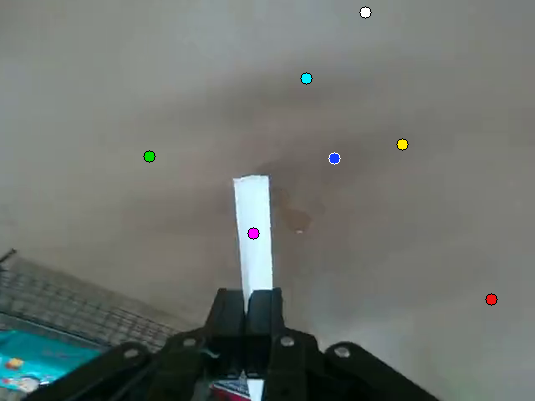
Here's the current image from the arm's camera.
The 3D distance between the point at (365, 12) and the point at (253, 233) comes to 18.3 cm.
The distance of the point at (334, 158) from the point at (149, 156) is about 15.6 cm.
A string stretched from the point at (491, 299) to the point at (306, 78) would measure 30.6 cm.
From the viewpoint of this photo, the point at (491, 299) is 34.5 cm away.
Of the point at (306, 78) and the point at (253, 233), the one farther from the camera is the point at (306, 78).
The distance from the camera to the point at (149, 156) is 27.3 cm.
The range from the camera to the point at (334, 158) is 27.5 cm.
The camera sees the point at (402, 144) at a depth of 27.0 cm.
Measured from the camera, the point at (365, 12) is 22.8 cm away.
